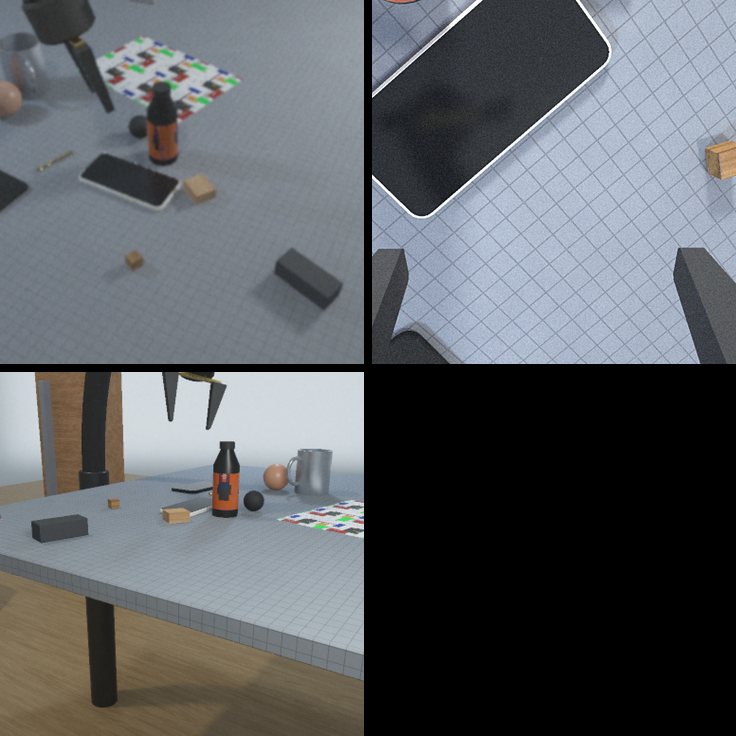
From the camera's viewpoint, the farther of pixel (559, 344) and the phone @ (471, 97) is pixel (559, 344).
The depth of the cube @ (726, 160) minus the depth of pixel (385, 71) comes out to 0.048m.
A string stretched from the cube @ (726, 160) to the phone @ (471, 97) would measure 0.168m.
